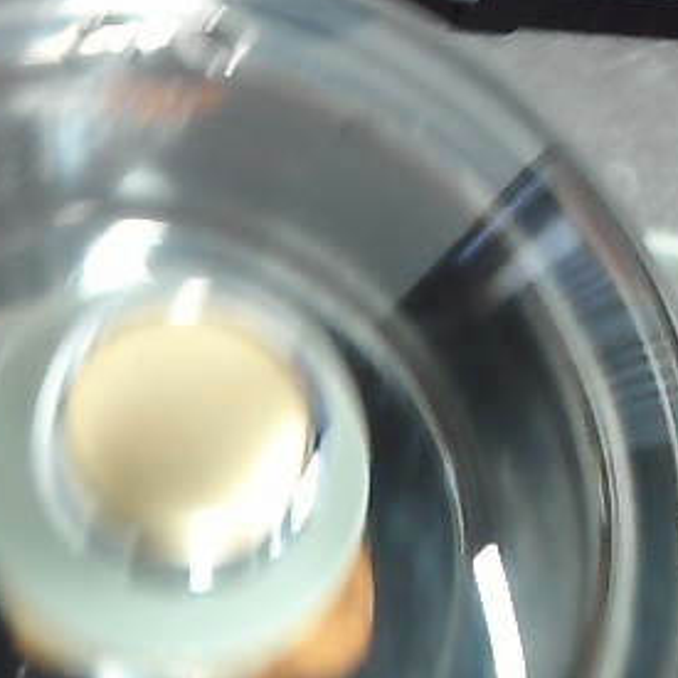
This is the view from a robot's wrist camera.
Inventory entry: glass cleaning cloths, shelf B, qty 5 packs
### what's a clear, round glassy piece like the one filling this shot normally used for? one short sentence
Clear round glassware like this is normally used to hold or cover food or drink.

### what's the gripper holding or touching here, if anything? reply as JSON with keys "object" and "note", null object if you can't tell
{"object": null, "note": "no fingers or jaws in view, so contact can't be confirmed"}

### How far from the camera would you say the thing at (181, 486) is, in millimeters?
171

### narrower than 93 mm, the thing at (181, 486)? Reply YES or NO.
YES

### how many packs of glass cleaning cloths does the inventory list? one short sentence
The inventory lists 5 packs of glass cleaning cloths.

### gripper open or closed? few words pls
Can't tell, jaws not visible

